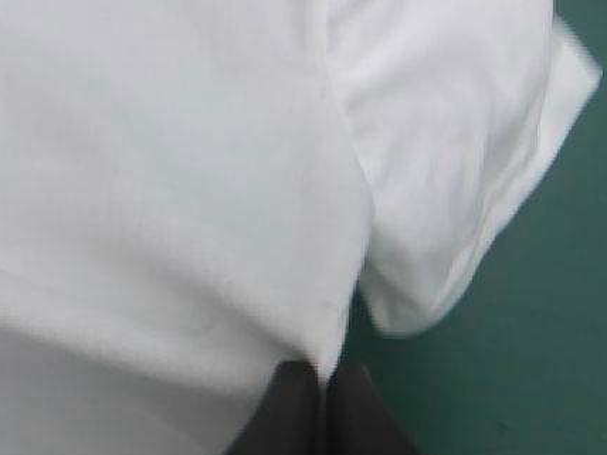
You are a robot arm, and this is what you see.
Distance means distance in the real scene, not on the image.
- point [465, 357] to point [516, 362] straight line: 20 millimeters.
- point [594, 277] to point [478, 260] straight line: 47 millimeters.
- point [450, 319] to point [417, 441] straight line: 51 millimeters.
- lens-to-point [450, 319] distance: 290 millimeters.
- point [478, 260] depth: 288 millimeters.
- camera-to-point [465, 357] distance: 288 millimeters.
- depth at point [594, 277]: 286 millimeters.
